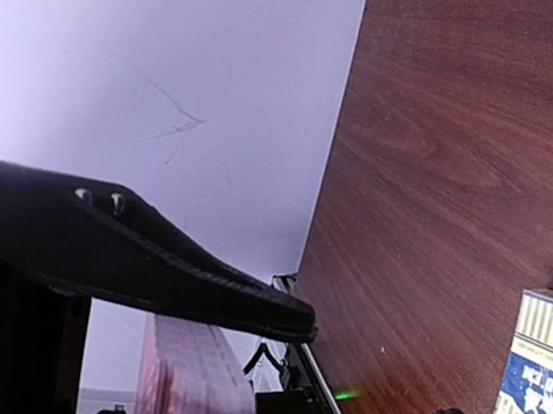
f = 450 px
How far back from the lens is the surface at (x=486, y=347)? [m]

0.251 meters

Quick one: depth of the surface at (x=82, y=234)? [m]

0.088 meters

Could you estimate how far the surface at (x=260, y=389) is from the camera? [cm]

62.4 centimeters

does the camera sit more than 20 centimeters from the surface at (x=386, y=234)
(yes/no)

yes

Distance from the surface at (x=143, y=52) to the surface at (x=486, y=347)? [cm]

43.5 centimeters

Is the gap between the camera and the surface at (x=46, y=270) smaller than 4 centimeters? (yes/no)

no

